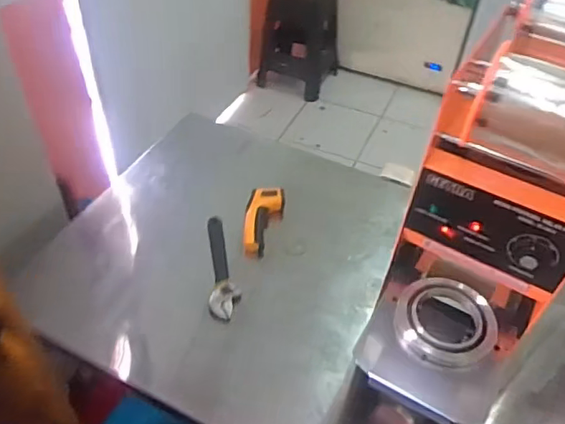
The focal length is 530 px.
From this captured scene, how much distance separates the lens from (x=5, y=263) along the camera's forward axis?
1.07 meters

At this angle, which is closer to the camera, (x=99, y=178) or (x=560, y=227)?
(x=560, y=227)

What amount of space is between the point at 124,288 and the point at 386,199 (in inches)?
41.99

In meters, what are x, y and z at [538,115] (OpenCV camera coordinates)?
(0.251, -0.095, 0.528)

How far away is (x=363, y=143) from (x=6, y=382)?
7.024 ft

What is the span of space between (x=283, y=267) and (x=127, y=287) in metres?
0.97

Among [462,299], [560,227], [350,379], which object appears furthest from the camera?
[350,379]

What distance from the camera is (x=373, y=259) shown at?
1048 millimetres

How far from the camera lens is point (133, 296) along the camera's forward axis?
1.83 meters

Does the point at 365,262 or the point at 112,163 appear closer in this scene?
the point at 365,262

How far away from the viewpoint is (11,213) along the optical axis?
1.06m

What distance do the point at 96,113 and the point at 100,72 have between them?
0.472ft

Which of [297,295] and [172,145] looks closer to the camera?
[297,295]

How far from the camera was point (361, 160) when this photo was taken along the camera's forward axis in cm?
265.5

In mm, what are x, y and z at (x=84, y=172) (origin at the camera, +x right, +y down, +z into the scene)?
(-709, -141, 1858)

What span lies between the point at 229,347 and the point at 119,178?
132.0 centimetres

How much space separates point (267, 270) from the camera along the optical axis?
1.00 meters

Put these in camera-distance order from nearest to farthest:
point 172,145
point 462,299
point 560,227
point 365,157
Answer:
point 560,227 → point 462,299 → point 172,145 → point 365,157

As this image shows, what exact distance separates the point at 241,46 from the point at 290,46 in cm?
38.4

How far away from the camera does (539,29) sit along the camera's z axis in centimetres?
67.6

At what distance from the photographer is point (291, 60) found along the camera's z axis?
2833 millimetres

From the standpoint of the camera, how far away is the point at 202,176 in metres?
1.28

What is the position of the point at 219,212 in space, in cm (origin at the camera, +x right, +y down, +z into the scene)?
(-16.3, 0.2, 135.2)
